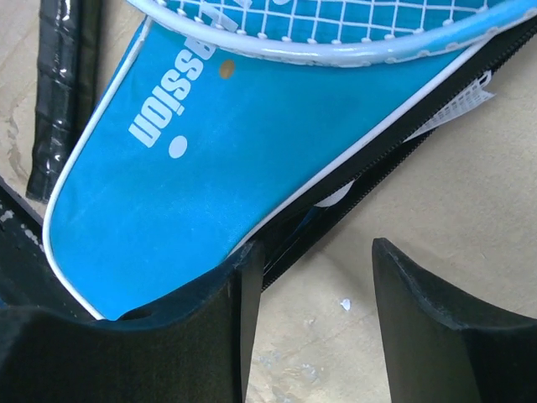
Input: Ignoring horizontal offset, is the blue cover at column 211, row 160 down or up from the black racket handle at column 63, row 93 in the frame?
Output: down
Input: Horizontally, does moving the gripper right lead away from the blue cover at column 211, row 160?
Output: yep
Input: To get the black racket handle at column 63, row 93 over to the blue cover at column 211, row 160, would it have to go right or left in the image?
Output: right
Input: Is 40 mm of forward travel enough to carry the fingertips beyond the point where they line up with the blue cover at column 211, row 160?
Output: yep
